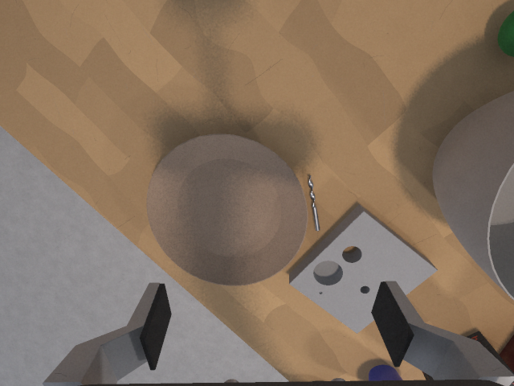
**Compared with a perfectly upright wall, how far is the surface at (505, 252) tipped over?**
14 deg

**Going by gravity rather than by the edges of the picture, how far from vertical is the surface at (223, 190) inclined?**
90 deg

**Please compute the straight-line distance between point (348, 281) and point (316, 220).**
4 inches

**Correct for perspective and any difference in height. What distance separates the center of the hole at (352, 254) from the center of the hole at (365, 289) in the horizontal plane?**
2 inches

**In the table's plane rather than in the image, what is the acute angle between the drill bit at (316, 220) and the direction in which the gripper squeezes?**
78 deg

